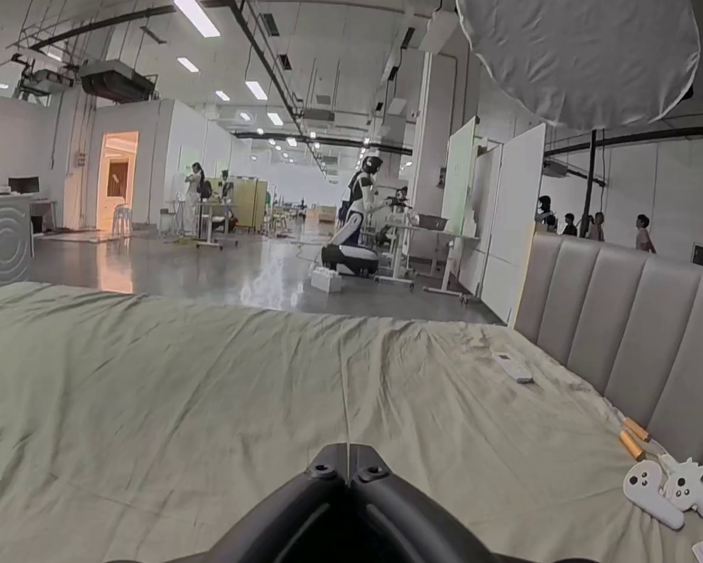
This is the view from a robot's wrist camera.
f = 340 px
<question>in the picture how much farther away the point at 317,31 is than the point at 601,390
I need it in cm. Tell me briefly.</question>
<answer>The extra depth of the point at 317,31 over the point at 601,390 is 519.5 cm.</answer>
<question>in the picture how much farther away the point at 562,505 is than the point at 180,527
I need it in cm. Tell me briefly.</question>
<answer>The extra depth of the point at 562,505 over the point at 180,527 is 6.7 cm.</answer>
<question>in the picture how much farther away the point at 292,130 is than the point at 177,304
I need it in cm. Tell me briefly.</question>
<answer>The extra depth of the point at 292,130 over the point at 177,304 is 640.6 cm.</answer>
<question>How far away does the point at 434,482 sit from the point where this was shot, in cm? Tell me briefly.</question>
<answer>From where the picture was taken, the point at 434,482 is about 37.4 cm away.</answer>
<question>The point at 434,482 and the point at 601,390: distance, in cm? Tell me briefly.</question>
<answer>distance from the point at 434,482 to the point at 601,390 is roughly 53.5 cm</answer>
